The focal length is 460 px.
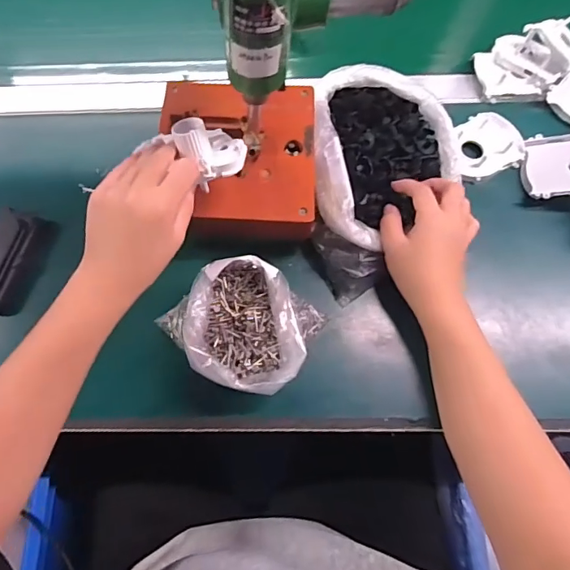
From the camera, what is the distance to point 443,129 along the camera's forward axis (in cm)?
48.4

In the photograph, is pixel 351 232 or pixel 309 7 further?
pixel 351 232

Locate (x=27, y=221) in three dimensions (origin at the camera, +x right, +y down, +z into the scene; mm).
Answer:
(-268, -68, 446)

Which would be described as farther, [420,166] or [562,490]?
[420,166]

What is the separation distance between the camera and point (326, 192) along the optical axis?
0.439 meters

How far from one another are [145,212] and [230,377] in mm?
151

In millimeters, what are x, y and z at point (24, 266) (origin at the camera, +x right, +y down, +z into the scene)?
(-262, -20, 436)

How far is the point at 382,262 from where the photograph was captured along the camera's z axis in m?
0.451

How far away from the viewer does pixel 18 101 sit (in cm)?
50.0

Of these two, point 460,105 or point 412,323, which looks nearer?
point 412,323

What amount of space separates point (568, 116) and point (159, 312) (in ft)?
1.595

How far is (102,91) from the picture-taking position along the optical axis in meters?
0.512

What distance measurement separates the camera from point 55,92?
0.508m

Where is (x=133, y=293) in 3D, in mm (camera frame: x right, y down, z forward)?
(-113, 4, 334)

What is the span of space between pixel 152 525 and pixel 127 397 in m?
0.282

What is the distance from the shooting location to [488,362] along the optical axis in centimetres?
41.6

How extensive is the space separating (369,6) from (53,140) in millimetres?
362

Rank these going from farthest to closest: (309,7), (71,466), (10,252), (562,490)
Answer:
1. (71,466)
2. (10,252)
3. (562,490)
4. (309,7)

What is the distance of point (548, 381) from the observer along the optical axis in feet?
1.490

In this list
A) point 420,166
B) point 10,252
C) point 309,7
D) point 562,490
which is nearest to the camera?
point 309,7

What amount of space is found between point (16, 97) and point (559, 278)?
62.2 centimetres

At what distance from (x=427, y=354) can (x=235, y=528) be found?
238mm

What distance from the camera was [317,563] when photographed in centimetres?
36.5
